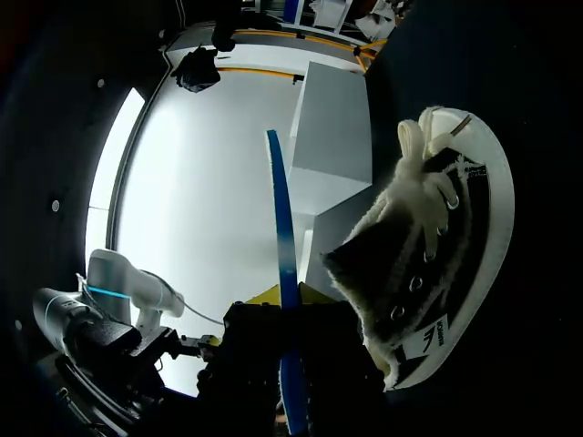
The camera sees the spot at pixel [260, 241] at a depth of 1539 mm.
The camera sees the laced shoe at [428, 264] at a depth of 83 mm.
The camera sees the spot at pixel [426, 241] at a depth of 84 mm.
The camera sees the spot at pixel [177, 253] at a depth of 1447 mm.
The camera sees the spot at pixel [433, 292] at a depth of 81 mm.
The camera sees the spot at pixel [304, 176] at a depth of 321 mm.
